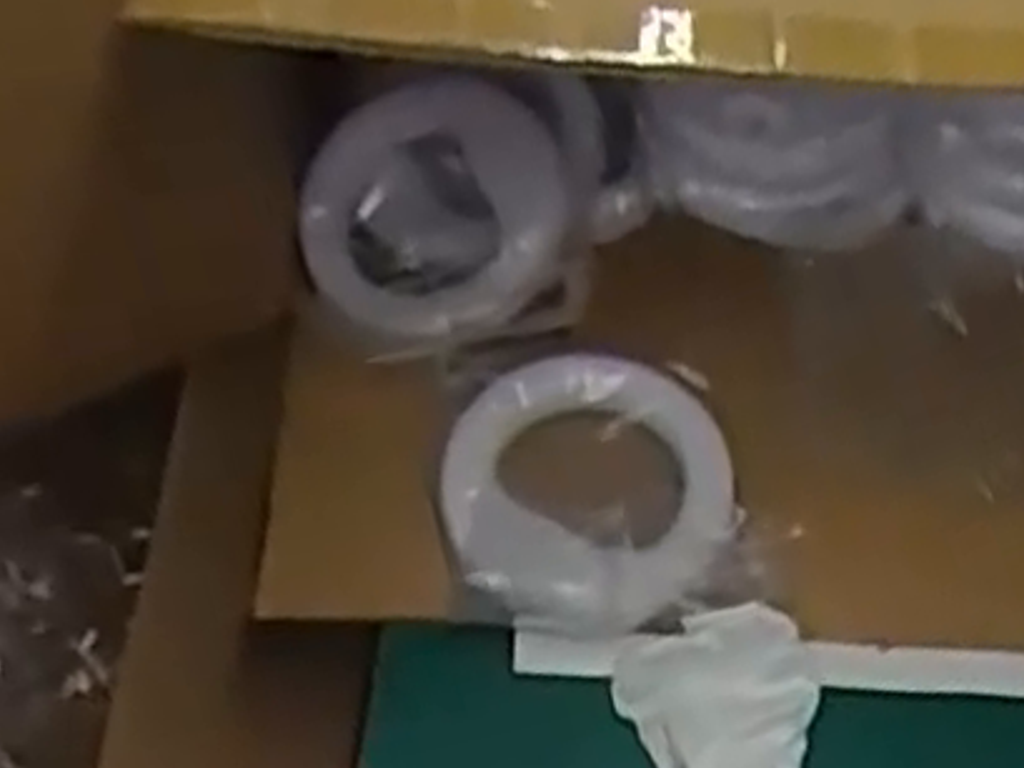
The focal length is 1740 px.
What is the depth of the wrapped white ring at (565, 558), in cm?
79.4
